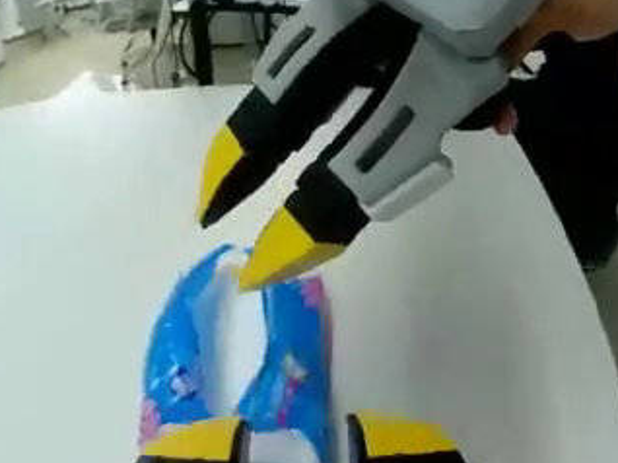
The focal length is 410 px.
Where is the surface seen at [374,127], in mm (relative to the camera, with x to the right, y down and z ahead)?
(22, -35, 133)

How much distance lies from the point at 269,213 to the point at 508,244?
21.1 centimetres

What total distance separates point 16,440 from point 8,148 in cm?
40.6

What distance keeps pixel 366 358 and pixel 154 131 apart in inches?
13.80

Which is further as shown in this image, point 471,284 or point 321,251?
point 471,284

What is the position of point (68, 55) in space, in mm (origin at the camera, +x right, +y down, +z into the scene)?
(-1978, -1462, 2757)

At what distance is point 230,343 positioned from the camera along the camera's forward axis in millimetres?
202

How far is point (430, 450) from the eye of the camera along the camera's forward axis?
0.278 ft

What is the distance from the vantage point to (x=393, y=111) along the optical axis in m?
0.129

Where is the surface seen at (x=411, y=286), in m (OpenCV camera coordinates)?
(0.076, 0.041, 0.299)

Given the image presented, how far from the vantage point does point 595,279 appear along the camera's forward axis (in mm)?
1244

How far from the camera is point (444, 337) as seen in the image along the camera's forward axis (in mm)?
269

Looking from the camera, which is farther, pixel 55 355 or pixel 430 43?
pixel 55 355

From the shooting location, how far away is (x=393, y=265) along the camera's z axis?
31.4cm

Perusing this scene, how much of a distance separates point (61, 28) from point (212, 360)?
178.23 inches

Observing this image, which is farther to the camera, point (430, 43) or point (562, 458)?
point (562, 458)

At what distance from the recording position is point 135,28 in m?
1.971

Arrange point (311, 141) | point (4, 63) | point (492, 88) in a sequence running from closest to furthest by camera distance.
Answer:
1. point (492, 88)
2. point (311, 141)
3. point (4, 63)

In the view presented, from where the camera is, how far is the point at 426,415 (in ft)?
0.755

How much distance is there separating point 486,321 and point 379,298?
8.2 cm

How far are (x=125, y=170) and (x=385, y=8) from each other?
344 mm

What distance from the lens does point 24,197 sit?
0.368 metres

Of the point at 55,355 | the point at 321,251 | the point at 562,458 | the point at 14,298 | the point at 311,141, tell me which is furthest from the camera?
the point at 311,141
